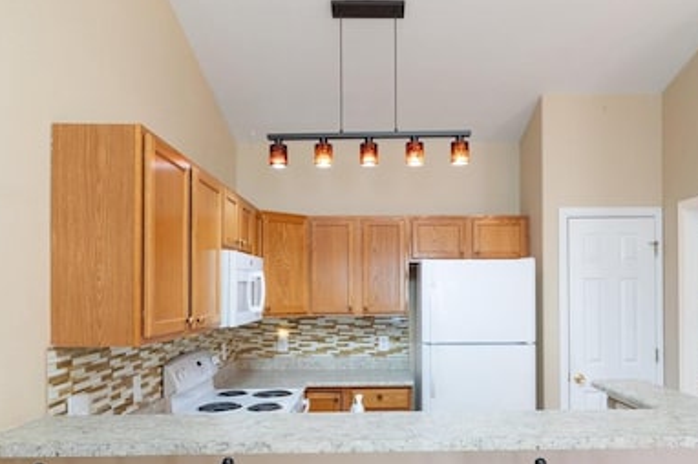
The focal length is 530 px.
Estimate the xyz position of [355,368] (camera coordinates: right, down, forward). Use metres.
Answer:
(0.06, 1.17, 4.39)

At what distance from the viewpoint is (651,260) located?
3.64 metres

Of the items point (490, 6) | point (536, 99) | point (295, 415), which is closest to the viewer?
point (295, 415)

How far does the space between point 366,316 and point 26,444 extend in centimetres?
315

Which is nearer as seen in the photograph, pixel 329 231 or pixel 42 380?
pixel 42 380

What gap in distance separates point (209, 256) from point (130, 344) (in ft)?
2.62

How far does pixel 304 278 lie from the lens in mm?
4143

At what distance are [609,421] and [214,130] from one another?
10.9ft

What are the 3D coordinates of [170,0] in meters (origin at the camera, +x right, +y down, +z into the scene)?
(-1.00, -1.29, 3.22)

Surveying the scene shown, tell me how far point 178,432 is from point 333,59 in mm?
2778

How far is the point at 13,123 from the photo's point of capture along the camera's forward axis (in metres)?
1.74

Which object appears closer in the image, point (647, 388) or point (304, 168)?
point (647, 388)

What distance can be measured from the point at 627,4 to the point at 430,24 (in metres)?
1.12

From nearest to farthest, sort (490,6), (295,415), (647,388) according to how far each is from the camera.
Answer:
1. (295,415)
2. (647,388)
3. (490,6)

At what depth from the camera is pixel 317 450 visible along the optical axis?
1.31 meters

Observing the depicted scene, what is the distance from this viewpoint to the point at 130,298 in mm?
1802

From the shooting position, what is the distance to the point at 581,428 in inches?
55.6

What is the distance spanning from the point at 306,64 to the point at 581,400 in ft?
9.89

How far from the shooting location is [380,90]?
390 centimetres

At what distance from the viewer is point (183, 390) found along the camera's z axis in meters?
3.01

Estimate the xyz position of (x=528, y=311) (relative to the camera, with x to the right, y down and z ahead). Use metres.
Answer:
(1.25, 0.56, 3.57)

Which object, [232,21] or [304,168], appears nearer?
[232,21]

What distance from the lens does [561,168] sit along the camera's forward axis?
3.79 metres
